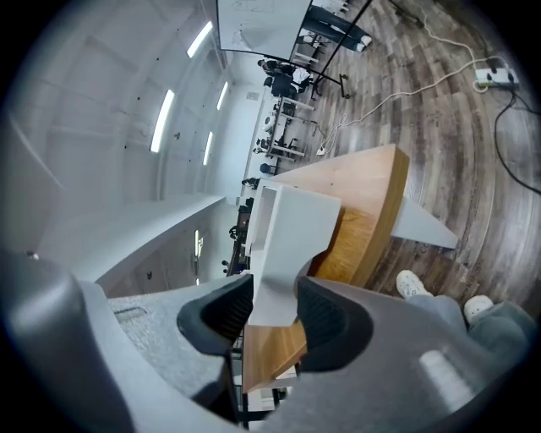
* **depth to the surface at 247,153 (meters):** 5.56
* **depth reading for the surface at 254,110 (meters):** 5.13
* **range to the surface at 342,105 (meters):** 1.31
